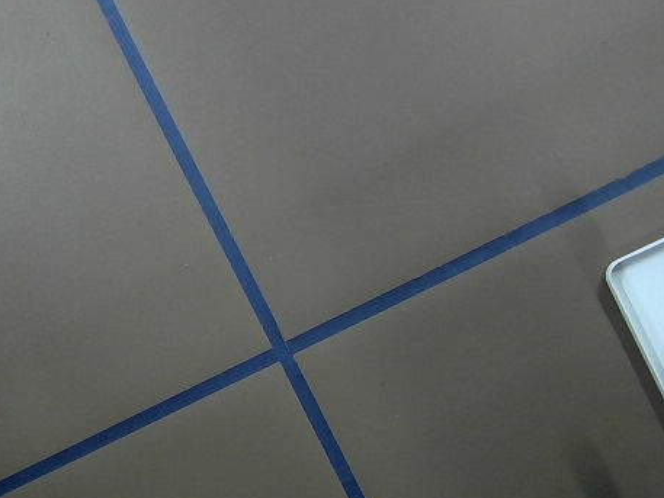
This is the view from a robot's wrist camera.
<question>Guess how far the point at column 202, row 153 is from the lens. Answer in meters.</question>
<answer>Maybe 0.438 m.</answer>
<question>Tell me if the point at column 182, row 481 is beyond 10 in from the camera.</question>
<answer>Yes</answer>
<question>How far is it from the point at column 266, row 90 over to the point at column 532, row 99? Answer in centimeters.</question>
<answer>16.4 cm or so.</answer>
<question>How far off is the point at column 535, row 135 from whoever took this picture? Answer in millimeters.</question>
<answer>422 mm.</answer>
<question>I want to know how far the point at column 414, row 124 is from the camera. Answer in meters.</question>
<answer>Around 0.427 m.</answer>
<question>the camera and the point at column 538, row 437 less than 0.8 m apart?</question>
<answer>Yes</answer>
